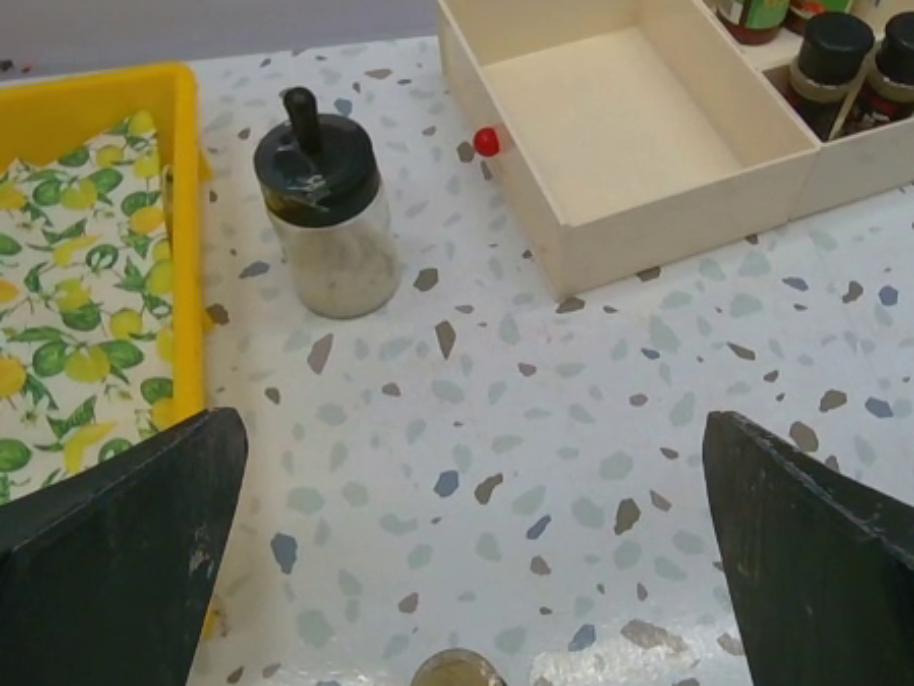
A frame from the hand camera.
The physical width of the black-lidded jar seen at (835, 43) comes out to 3.5 cm.
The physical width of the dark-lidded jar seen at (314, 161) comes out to 5.9 cm.
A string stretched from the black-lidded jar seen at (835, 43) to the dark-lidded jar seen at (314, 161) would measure 30.5 cm.
